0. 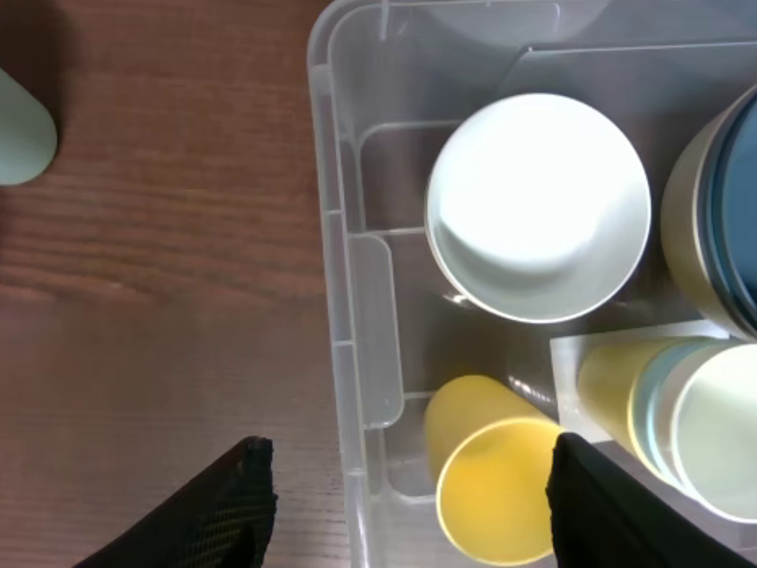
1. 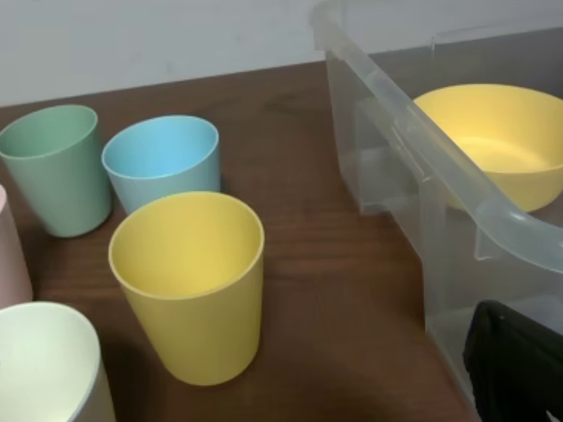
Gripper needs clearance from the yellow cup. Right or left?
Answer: right
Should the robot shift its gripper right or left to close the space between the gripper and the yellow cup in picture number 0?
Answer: right
